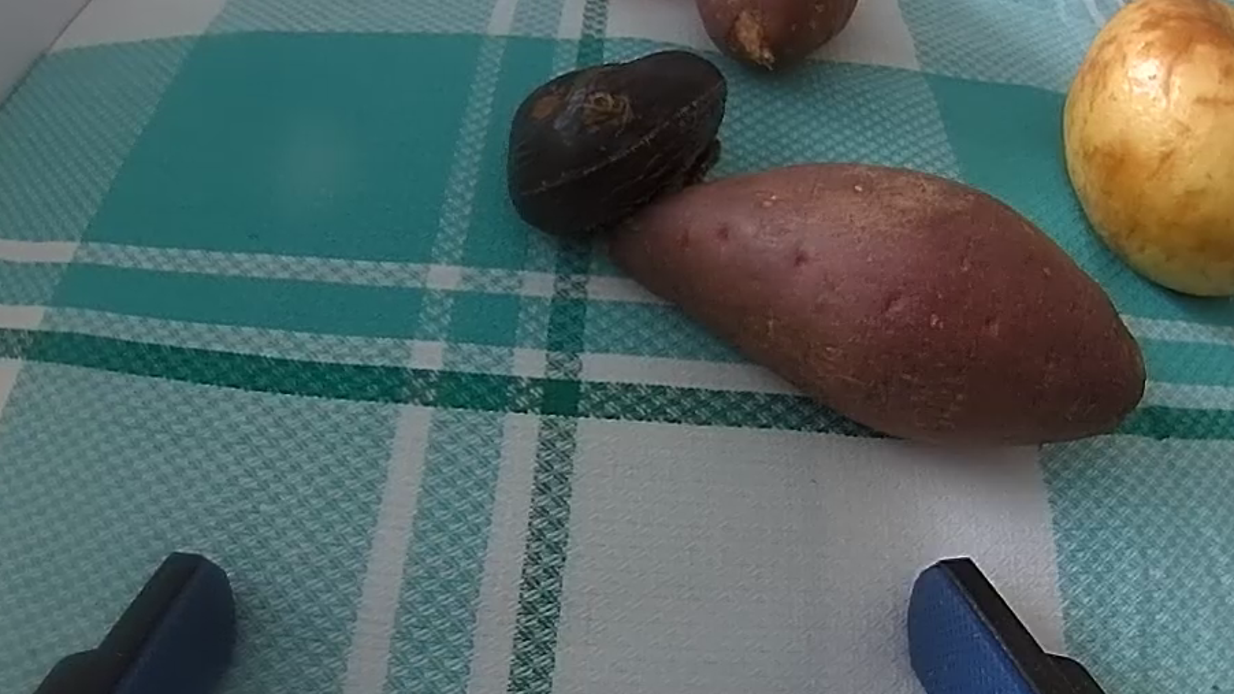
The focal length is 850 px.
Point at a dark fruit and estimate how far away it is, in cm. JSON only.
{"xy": [613, 141], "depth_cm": 13.4}
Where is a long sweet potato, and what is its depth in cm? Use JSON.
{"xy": [891, 305], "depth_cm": 10.8}
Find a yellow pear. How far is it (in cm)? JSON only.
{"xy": [1199, 144], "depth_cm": 11.5}
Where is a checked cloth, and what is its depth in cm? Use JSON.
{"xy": [303, 141], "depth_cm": 16.9}
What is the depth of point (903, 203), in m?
0.109
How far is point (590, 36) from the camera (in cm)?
19.0
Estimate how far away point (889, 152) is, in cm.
16.5
